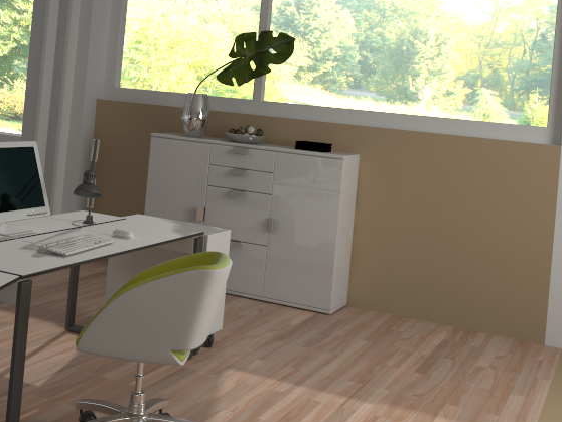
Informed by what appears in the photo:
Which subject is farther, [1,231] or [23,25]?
[23,25]

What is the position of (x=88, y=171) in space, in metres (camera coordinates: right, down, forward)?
(-0.95, -0.19, 4.33)

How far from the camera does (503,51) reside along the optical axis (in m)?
6.18

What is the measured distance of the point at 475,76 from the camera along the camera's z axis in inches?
246

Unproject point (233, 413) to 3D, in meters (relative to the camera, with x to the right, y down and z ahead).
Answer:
(-0.23, 0.92, 4.25)

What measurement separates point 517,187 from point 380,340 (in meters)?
1.40

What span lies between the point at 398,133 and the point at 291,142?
0.81m

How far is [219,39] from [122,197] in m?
1.52

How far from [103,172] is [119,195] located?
9.6 inches

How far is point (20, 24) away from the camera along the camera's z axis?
631 centimetres

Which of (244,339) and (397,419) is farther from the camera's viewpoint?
(244,339)

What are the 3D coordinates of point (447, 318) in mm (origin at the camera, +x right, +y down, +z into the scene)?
(1126, 716, 6385)

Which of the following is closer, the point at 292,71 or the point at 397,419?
the point at 397,419

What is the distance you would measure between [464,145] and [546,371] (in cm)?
154

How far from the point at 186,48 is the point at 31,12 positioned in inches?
50.9

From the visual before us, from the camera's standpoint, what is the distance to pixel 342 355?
540cm

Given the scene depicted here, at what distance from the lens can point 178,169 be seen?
6613 millimetres

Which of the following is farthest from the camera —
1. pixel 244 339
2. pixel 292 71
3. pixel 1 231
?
pixel 292 71

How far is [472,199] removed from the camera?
625 cm

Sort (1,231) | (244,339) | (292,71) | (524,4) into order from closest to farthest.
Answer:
(1,231) → (244,339) → (524,4) → (292,71)

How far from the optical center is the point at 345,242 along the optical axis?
21.1 feet

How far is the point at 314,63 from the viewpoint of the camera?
6666 millimetres

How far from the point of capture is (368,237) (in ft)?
21.4
